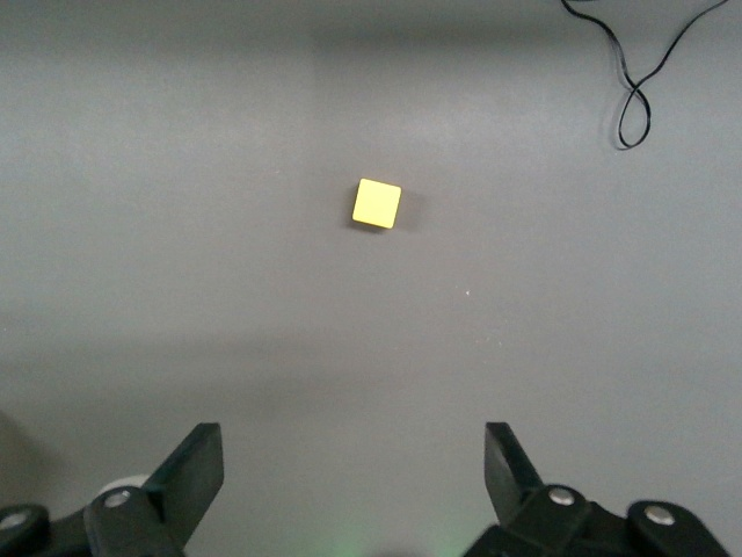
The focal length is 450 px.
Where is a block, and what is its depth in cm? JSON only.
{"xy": [377, 202], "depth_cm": 54.1}
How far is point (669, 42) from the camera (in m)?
0.553
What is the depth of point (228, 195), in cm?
58.7
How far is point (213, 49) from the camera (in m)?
0.554
